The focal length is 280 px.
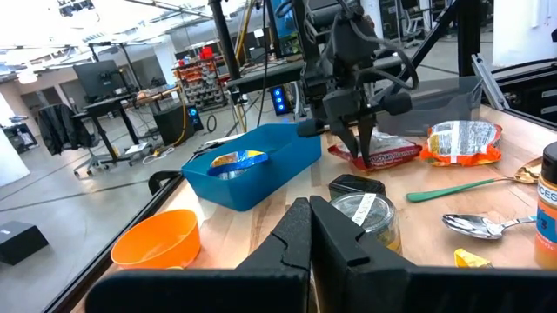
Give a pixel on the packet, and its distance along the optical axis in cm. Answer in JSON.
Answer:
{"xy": [382, 156], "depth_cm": 48.0}

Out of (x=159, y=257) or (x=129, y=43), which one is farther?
(x=129, y=43)

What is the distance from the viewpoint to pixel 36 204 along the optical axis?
11.978 ft

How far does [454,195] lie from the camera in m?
0.37

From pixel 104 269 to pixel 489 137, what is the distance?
24.20 inches

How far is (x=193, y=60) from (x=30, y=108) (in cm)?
290.0

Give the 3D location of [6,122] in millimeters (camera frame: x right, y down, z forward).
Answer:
(-4580, -620, 4661)

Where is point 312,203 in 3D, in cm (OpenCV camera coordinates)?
(1.1, 1.5, 9.7)

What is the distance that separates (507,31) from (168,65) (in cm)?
483.2

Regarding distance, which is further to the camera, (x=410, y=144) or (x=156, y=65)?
(x=156, y=65)

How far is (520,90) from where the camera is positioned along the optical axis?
0.66 meters

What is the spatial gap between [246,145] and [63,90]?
553.8cm

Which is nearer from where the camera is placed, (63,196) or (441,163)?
(441,163)

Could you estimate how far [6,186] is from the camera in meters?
4.52

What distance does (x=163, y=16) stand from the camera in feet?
14.62

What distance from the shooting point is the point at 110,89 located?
12.711ft

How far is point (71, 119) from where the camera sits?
3554mm

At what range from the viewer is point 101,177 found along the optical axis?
12.830ft
